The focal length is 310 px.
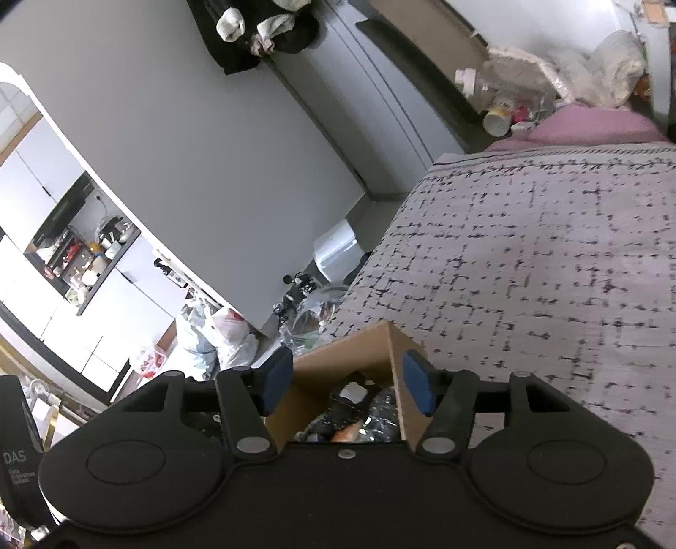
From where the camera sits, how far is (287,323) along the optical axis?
123.2 cm

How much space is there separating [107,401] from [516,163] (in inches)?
134.65

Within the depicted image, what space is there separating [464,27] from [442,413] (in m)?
1.041

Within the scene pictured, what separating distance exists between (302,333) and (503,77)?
1.047 m

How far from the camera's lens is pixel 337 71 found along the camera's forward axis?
1107 millimetres

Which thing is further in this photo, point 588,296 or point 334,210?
point 334,210

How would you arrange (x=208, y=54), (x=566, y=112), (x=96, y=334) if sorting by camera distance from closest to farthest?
(x=566, y=112) < (x=208, y=54) < (x=96, y=334)

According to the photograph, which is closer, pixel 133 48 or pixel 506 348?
pixel 506 348

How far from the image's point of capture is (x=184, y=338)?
142.7cm

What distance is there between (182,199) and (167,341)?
1.527m

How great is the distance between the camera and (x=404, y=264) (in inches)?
18.24

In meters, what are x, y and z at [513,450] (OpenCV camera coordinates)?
(0.033, 0.034, 0.049)

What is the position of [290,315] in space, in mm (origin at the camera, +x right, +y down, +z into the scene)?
(-234, 153, 1276)

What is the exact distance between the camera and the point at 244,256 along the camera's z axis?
1315 mm

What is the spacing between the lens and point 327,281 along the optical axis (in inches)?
55.00

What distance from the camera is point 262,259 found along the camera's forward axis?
4.484 feet

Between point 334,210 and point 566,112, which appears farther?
point 334,210

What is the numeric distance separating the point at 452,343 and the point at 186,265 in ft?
3.704

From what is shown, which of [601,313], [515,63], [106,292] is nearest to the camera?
[601,313]

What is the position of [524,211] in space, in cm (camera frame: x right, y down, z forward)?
(24.4, -9.2, 37.9)

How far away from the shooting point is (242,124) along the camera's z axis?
47.63 inches

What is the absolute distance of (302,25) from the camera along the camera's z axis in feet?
2.900

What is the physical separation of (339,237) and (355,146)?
0.479 meters
